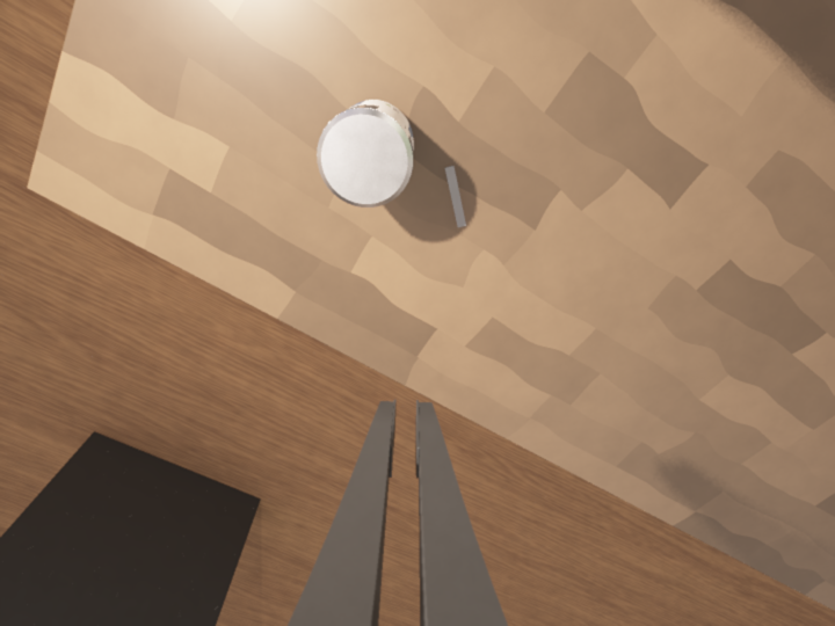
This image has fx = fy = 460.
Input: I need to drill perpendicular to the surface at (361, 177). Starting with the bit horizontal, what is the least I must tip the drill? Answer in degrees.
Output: 90 deg
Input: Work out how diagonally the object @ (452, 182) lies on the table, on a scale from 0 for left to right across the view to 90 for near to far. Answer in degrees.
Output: 76 deg
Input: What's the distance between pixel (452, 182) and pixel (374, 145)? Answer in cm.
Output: 13.7cm
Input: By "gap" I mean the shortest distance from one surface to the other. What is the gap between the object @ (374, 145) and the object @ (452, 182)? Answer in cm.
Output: 3.6cm
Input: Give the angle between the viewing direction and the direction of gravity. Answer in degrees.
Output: 28 deg
